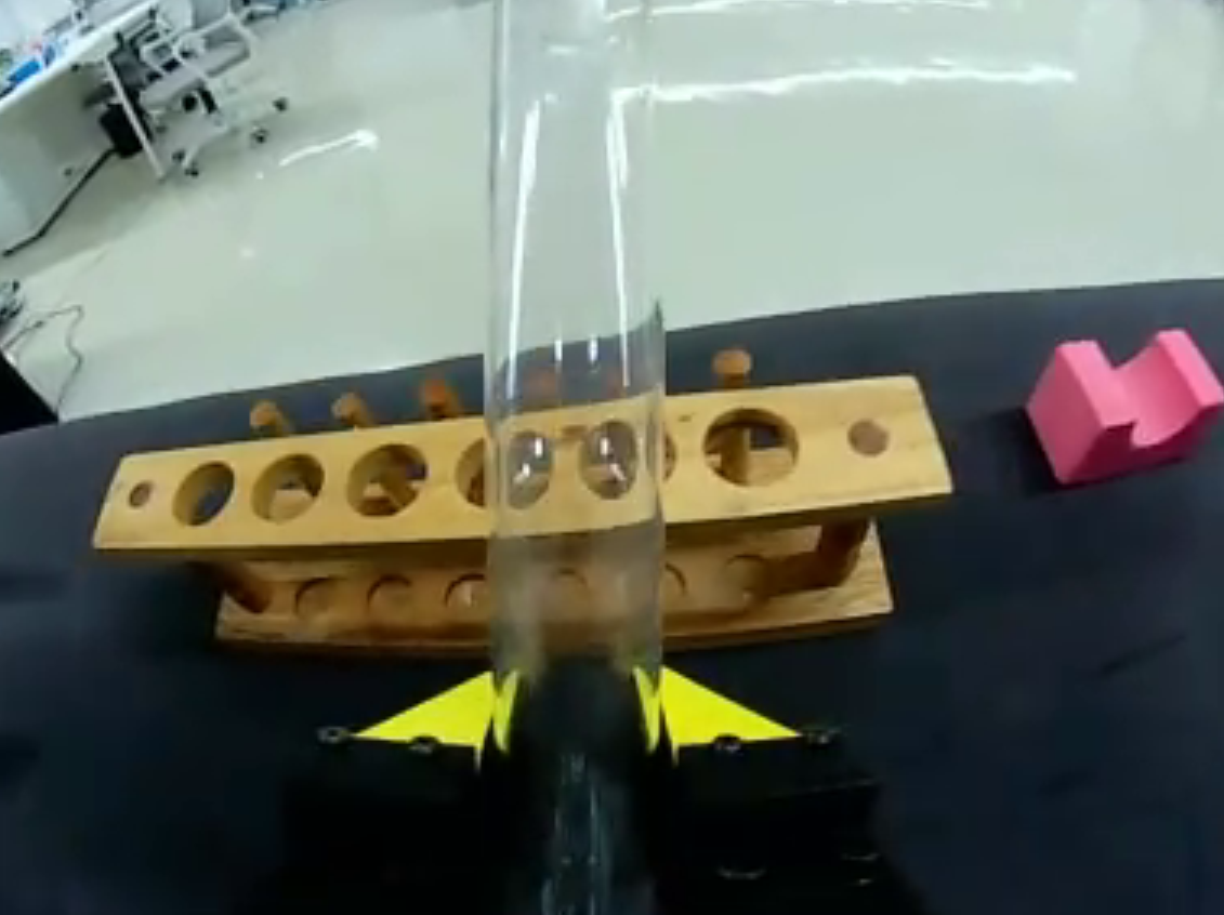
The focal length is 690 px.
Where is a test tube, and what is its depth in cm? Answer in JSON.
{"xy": [579, 306], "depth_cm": 10.8}
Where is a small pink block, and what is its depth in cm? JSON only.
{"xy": [1105, 420], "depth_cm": 19.5}
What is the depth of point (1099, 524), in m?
0.210
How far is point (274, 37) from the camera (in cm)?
355.2
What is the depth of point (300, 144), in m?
2.333
